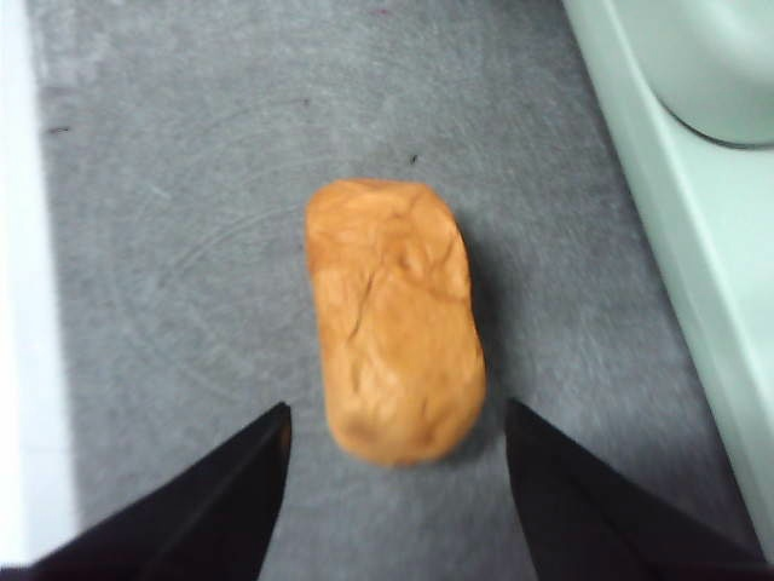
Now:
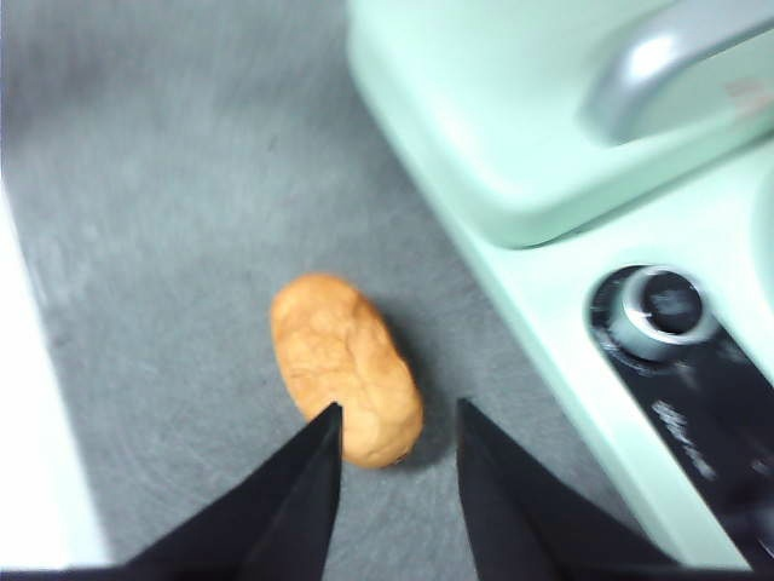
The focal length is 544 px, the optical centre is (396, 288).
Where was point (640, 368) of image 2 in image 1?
out of view
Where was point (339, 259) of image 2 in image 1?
[431, 107]
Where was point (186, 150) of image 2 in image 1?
out of view
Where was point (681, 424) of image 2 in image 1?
out of view
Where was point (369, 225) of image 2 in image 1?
[483, 69]
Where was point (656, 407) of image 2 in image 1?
out of view
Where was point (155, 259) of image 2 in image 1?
[191, 49]
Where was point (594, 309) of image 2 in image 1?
out of view
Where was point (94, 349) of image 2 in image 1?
[95, 150]
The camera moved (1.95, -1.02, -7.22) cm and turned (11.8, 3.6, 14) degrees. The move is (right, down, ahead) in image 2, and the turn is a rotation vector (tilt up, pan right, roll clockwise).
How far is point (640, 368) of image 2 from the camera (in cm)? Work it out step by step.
Same point in image 1: out of view, so can't triangulate
Depth by eye: about 21.3 cm
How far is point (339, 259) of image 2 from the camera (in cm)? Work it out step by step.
Same point in image 1: (431, 107)
Lens distortion: small
Without the rotation = (431, 107) rotated by (-11.8, -3.6, -14) degrees = (367, 225)
Parallax in y = 225 - 259 = -34 px
Pixels from centre = 225 - 288 = -63 px
Depth = (focal length * move down - pixels from centre * move ahead) / parallax = (544 * (-1.02) - (-63) * (-7.22)) / (-34) = (-554.88 - 454.86) / (-34) = -1009.74 / (-34) = 29.7 cm
